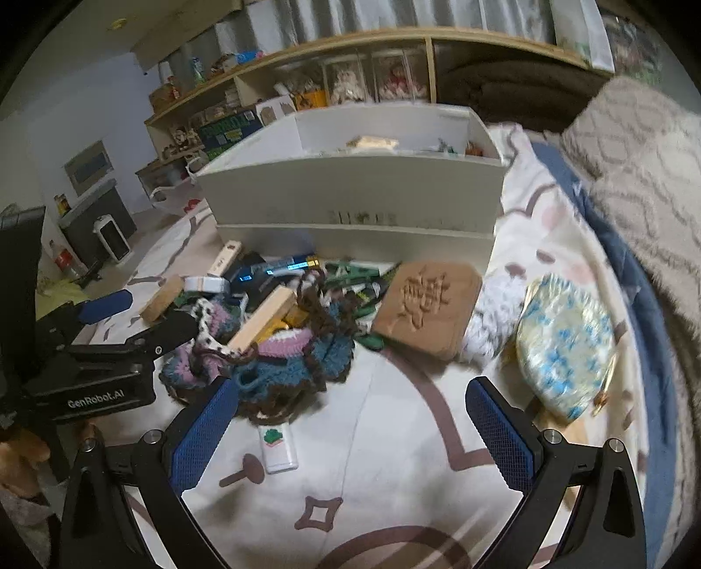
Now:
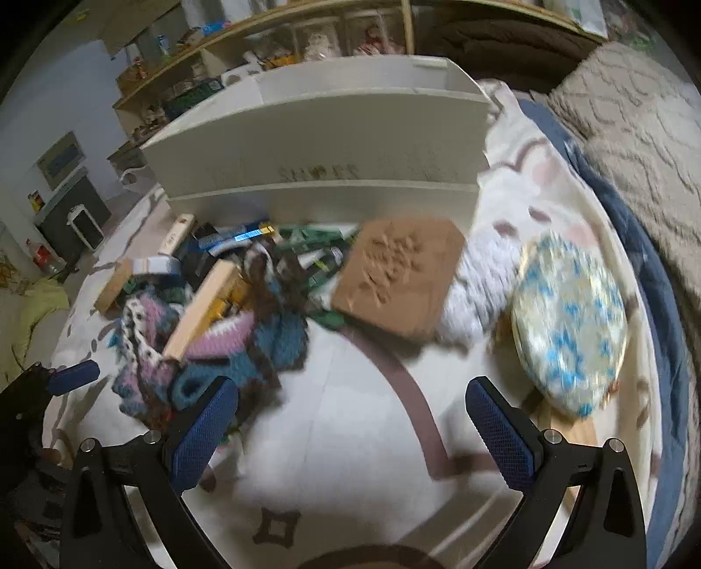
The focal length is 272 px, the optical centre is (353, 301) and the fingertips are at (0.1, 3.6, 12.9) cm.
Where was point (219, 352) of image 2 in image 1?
[280, 353]
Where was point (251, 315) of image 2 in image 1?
[309, 331]
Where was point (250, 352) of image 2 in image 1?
[306, 358]
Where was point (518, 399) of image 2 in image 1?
[522, 405]
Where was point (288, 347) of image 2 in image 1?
[336, 360]
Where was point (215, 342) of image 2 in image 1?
[277, 346]
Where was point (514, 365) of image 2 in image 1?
[518, 378]
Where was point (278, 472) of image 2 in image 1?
[323, 464]
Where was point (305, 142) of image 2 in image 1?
[352, 192]
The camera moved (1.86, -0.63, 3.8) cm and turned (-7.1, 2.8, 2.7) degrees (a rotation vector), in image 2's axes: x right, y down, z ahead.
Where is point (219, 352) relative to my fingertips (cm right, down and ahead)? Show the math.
In image 1: (280, 353)
Lens distortion: too large to triangulate
Depth by eye ≈ 12.8 cm
Right of the camera ≈ -7.0 cm
Down from the camera ≈ 2.7 cm
Offset = (right, down, depth) − fingertips = (-7.0, 2.7, 12.8) − (0.1, 3.6, 12.9) = (-7.1, -0.9, -0.1) cm
Between the fingers? no
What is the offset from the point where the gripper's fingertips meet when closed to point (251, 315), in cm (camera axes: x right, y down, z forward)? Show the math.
In image 1: (309, 331)
Lens distortion: too large to triangulate
Depth by eye ≈ 14.5 cm
Right of the camera ≈ -5.7 cm
Down from the camera ≈ 0.8 cm
Offset = (right, down, depth) − fingertips = (-5.7, 0.8, 14.5) − (0.1, 3.6, 12.9) = (-5.8, -2.8, 1.6) cm
Between the fingers? no
